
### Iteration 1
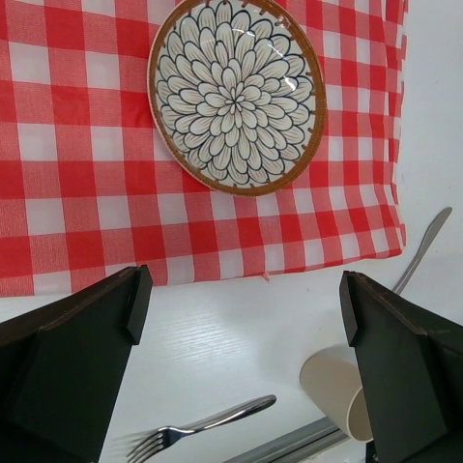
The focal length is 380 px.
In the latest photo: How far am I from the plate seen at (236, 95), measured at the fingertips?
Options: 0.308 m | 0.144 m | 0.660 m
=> 0.308 m

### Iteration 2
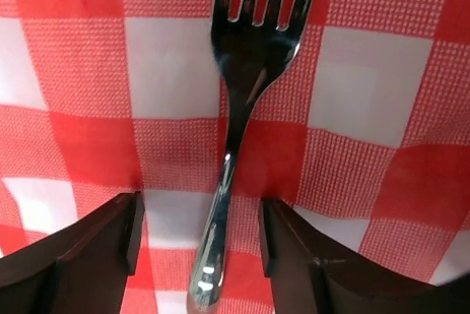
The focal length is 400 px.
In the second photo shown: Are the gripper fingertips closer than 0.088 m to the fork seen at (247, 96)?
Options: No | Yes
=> Yes
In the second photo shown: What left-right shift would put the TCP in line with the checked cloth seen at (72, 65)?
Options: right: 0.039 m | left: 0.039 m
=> left: 0.039 m
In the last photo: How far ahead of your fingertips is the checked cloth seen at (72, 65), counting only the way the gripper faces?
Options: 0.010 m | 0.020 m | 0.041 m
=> 0.020 m
